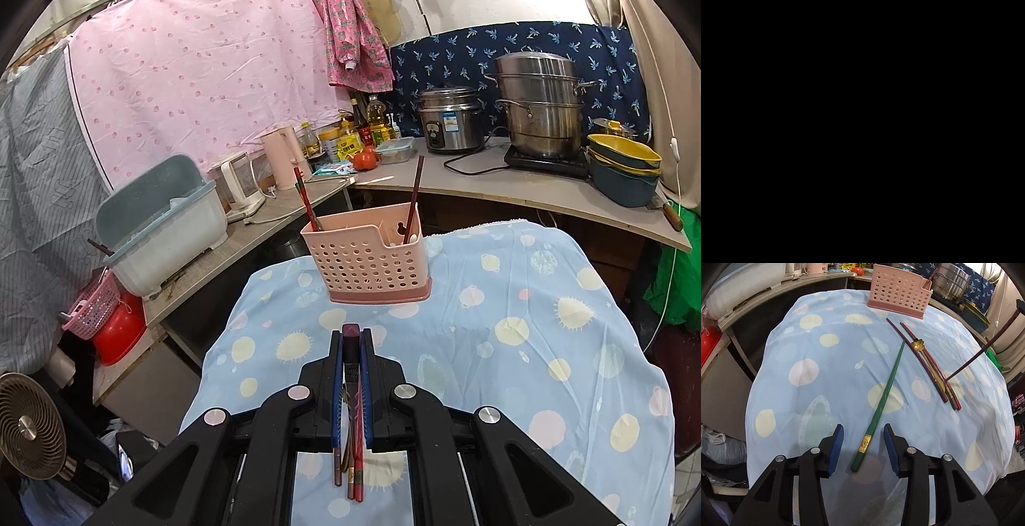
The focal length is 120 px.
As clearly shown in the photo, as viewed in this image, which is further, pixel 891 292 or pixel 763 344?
pixel 763 344

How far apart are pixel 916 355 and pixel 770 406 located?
24.8 centimetres

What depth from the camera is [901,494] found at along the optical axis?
0.315 feet

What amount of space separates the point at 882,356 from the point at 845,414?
0.112m

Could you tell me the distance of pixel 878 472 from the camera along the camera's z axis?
0.108 metres

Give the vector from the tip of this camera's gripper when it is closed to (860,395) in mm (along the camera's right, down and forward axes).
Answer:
(-3, -33, 22)

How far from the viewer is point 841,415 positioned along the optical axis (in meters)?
0.136

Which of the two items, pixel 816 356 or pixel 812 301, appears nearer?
pixel 816 356

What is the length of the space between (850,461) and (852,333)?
21.2cm

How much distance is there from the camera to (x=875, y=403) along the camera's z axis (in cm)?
15.1

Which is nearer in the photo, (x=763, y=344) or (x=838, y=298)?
(x=838, y=298)

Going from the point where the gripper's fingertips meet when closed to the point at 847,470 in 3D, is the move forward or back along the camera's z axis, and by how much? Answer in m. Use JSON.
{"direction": "back", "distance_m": 0.026}

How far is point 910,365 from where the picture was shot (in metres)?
0.195

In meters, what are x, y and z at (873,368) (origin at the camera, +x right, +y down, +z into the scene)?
(0.016, -0.038, 0.179)

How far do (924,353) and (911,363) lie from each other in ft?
0.163

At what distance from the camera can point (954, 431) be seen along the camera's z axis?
14.4cm

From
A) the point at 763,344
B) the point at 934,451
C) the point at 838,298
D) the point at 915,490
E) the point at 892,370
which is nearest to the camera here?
the point at 915,490

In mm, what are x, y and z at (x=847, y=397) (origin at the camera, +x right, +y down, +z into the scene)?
(-18, 3, 149)

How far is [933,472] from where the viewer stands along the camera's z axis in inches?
2.42

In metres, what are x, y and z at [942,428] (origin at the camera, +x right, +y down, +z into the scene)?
(0.110, 0.048, 0.144)

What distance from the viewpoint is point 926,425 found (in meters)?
0.144

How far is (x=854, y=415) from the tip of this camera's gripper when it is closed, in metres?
0.016

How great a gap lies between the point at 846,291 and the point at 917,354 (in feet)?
1.116

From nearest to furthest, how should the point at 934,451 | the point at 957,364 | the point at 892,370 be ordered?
the point at 934,451 → the point at 892,370 → the point at 957,364

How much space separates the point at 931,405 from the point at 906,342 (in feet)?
0.457

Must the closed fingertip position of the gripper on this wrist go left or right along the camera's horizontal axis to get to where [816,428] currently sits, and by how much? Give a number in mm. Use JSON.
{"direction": "left", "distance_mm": 50}

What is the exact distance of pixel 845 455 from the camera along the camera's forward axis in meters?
0.113
